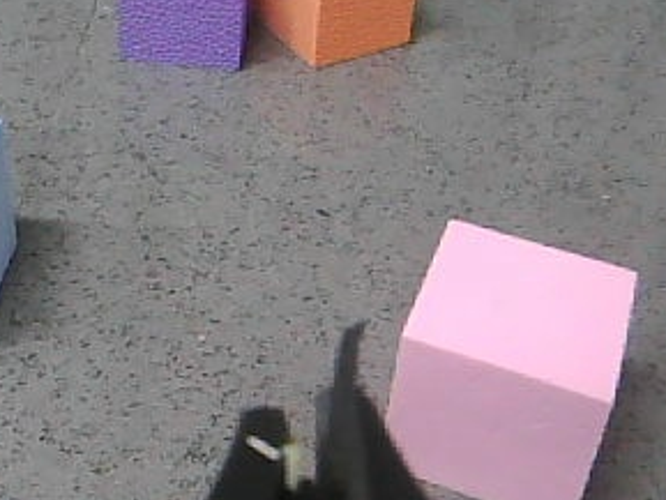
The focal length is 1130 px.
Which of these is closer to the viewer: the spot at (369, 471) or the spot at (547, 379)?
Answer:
The spot at (369, 471).
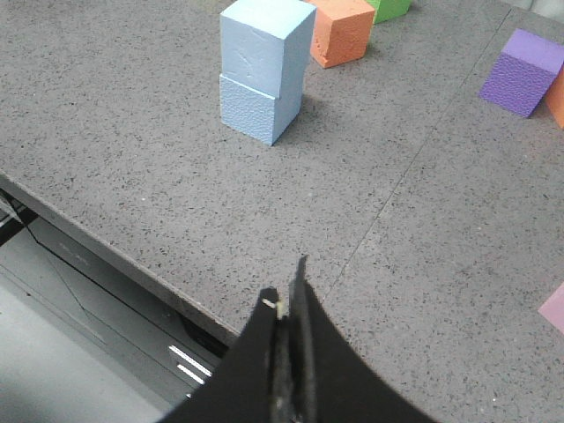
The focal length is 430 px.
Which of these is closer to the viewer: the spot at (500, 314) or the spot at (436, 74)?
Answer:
The spot at (500, 314).
